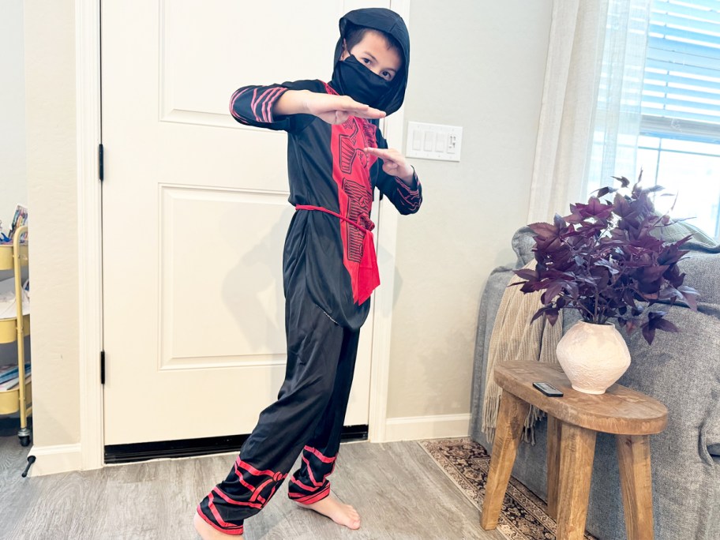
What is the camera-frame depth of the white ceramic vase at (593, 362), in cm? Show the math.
Edges: (556, 357), (630, 357)
Physical size parallel to the image plane ~ 17.4 cm
Apparent size = 630 - 556 = 74 px
Focal length ~ 500 px
Depth = focal length * physical size / apparent size = 500 * 17.4 / 74 = 117.6 cm
